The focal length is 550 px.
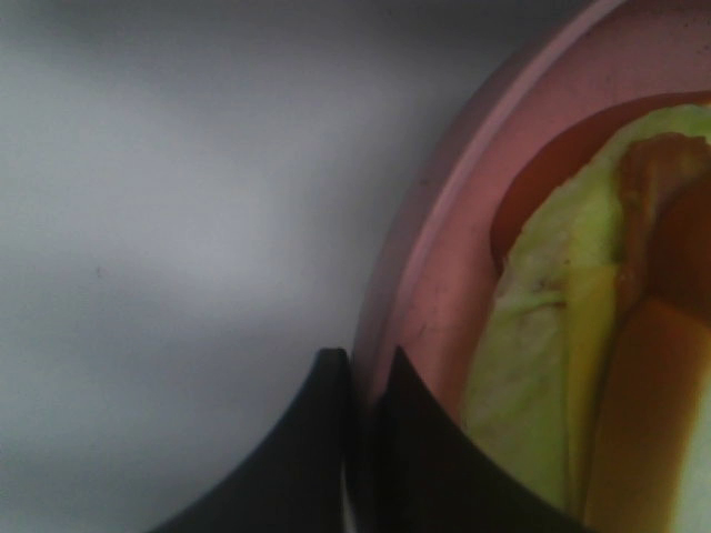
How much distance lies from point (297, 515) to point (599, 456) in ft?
0.252

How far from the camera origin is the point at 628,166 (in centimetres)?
12.1

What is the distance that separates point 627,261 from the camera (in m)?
0.117

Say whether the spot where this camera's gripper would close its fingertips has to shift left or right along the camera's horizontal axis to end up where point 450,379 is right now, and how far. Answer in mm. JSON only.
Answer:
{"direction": "right", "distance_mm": 22}

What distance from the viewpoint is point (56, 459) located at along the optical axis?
0.648 feet

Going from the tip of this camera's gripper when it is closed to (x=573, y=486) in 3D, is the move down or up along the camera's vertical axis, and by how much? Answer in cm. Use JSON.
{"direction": "down", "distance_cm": 1.9}

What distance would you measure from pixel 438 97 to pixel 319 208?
0.070 m

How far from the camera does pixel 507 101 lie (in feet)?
0.327

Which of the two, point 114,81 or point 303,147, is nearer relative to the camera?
point 114,81

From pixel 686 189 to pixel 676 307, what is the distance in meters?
0.027

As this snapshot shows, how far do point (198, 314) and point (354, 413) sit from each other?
124mm

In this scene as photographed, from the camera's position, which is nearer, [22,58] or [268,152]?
[22,58]

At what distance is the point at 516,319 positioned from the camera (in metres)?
0.122

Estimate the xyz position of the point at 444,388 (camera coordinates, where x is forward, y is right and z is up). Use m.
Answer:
(0.128, 0.020, -0.033)

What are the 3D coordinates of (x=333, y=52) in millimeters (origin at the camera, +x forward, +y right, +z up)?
(215, -9, 74)

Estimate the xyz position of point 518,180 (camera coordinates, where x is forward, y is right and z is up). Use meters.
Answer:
(0.127, 0.037, 0.015)

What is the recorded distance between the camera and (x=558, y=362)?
11.8 centimetres

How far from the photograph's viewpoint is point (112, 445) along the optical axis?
20.5cm

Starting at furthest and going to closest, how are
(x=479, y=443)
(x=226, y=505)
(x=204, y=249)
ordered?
1. (x=204, y=249)
2. (x=479, y=443)
3. (x=226, y=505)

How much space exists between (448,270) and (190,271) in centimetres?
11.6

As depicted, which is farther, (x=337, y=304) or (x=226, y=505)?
(x=337, y=304)

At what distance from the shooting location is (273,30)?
0.673 ft

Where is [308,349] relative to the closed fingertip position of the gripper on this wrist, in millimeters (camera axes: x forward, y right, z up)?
(109, -20, -12)

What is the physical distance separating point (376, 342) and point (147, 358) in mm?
136

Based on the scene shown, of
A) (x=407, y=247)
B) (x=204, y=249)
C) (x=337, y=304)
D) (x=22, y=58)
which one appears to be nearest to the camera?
(x=407, y=247)

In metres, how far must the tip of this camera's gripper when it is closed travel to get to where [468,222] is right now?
0.044

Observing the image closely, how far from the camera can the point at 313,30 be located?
8.30 inches
